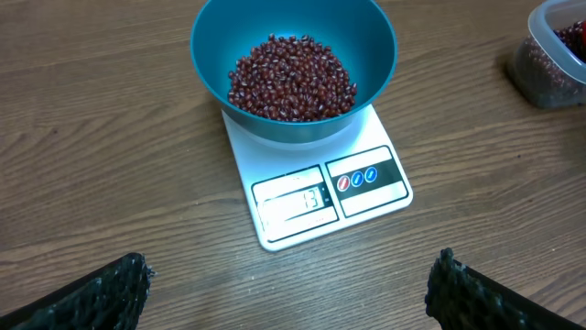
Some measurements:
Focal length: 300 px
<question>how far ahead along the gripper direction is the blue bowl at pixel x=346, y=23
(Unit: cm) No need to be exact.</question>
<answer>25</answer>
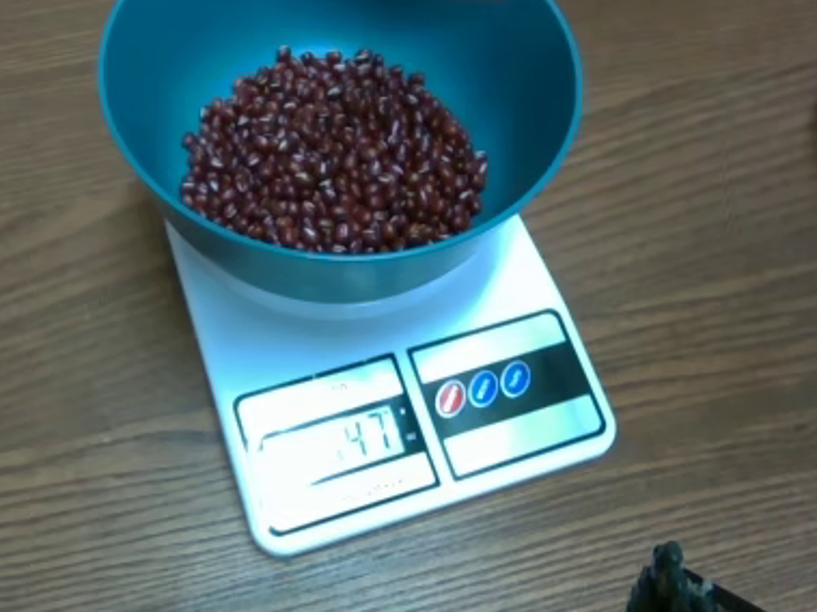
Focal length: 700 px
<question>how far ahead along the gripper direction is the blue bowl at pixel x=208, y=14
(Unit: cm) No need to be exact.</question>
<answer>25</answer>
